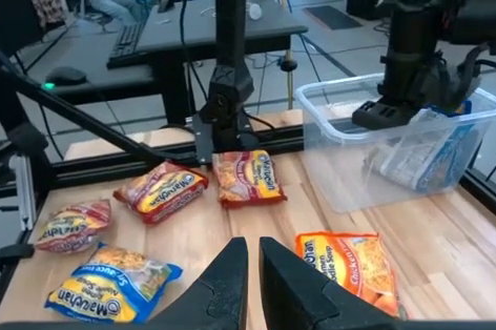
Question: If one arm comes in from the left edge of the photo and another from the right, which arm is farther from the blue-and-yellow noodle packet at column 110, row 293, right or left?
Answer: Right.

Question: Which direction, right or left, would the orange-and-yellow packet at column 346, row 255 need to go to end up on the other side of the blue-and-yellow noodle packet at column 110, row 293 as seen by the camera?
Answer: Left.

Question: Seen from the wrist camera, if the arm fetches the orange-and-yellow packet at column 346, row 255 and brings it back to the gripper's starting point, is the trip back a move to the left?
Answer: Yes.

